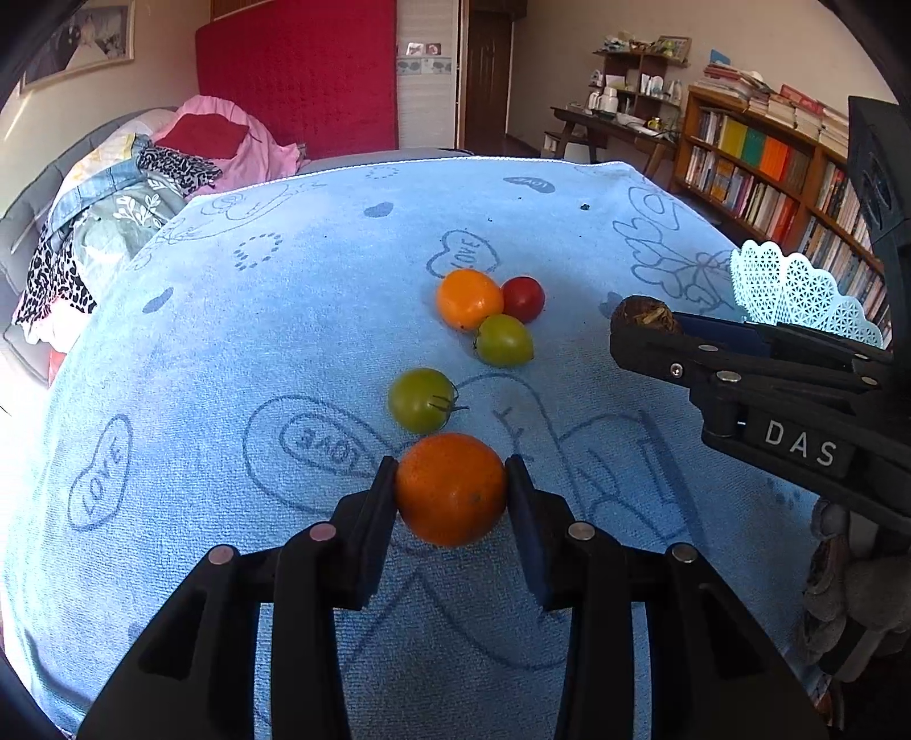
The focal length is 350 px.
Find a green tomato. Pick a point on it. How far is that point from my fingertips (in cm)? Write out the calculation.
Where the fingertips would meet: at (451, 467), depth ~ 13.1 cm
Green tomato: at (504, 340), depth ~ 17.7 cm
Forward = object depth - fingertip depth = 17.7 - 13.1 = 4.6 cm
Right of the fingertips ~ 2.7 cm
Down from the fingertips ~ -5.3 cm
Straight-line distance = sqrt(forward**2 + right**2 + down**2) = sqrt(4.6**2 + 2.7**2 + (-5.3)**2) = 7.5 cm
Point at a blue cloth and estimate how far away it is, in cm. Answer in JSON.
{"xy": [220, 397], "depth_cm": 16.4}
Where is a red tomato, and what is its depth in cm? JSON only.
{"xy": [523, 294], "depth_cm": 20.4}
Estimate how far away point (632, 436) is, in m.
0.16
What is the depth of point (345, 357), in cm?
19.0
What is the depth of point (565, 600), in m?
0.06
